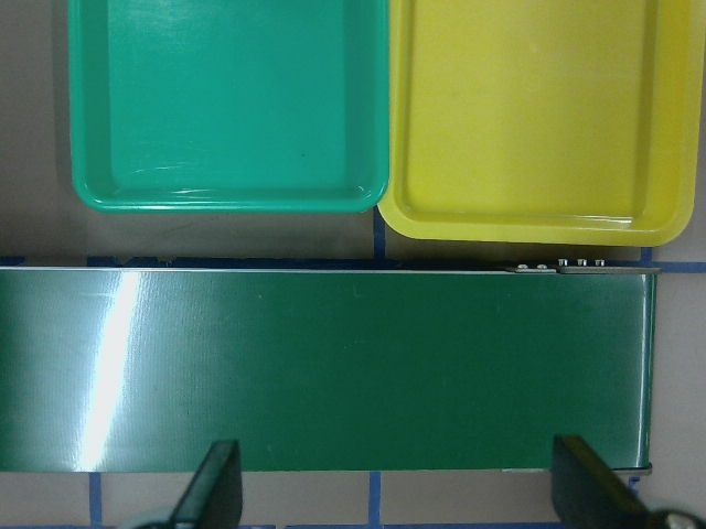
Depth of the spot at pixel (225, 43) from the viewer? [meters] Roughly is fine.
about 0.42 meters
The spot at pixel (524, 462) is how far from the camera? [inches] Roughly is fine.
about 15 inches
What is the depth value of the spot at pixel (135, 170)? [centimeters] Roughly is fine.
about 42 centimeters
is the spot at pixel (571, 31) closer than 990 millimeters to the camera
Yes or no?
yes
